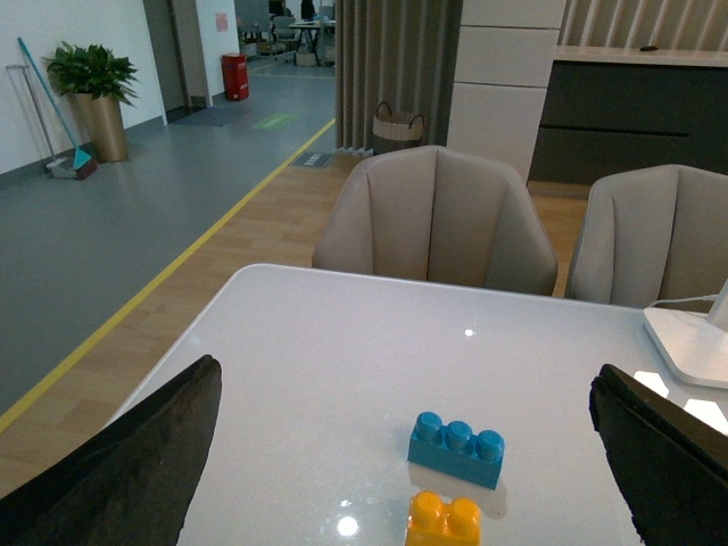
Left or right of the gripper: the blue brick? Answer in JSON.
Answer:
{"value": "right"}
how much further forward from fingertips to the blue brick
I need it in millimetres. A rough figure will do. Answer in JSON.
Answer:
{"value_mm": 226}
In the wrist cam view, is the blue brick up or down from where the gripper points, and by how much? I need it in millimetres. A rough figure will do. Answer in JSON. Use signs: + is up.
Answer:
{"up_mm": -304}
